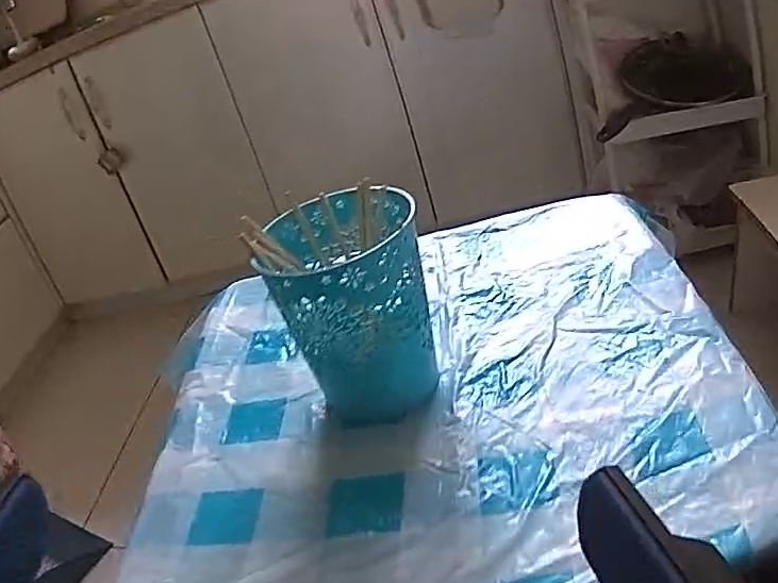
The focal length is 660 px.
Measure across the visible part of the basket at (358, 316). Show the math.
True size ~ 19.2 cm
Edge pixels: (329, 195), (361, 423)
Size in the image = sqrt((361 - 329)**2 + (423 - 195)**2) = 230 px
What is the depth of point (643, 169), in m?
1.14
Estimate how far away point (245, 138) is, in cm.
149.4
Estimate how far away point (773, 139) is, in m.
1.02
